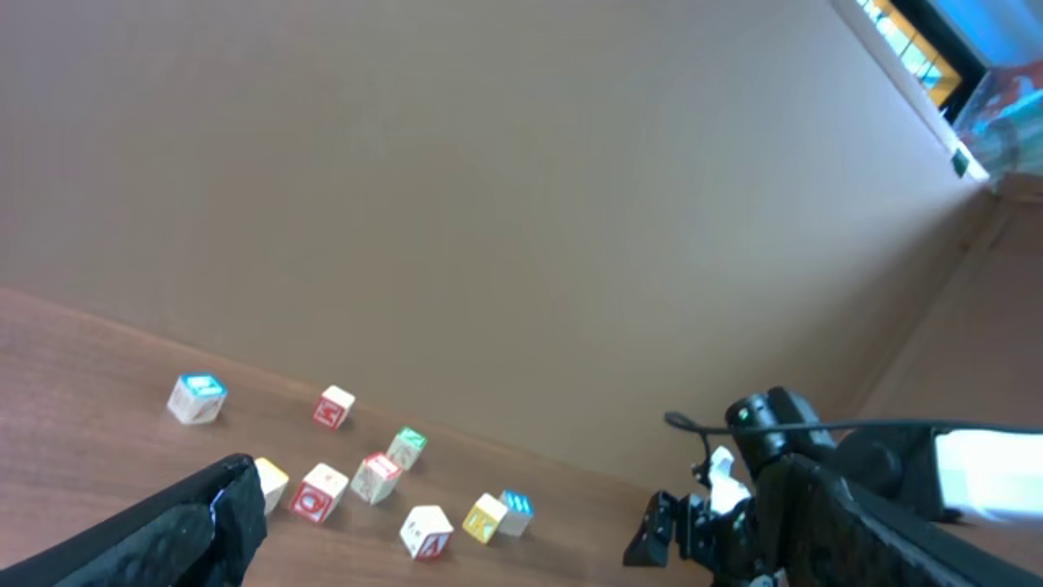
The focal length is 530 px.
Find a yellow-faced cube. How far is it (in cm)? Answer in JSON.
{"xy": [486, 514], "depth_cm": 51.5}
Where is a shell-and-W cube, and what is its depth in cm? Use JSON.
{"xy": [193, 405], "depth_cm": 45.0}
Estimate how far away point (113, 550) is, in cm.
6.3
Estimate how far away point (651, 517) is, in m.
0.493
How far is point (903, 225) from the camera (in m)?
0.878
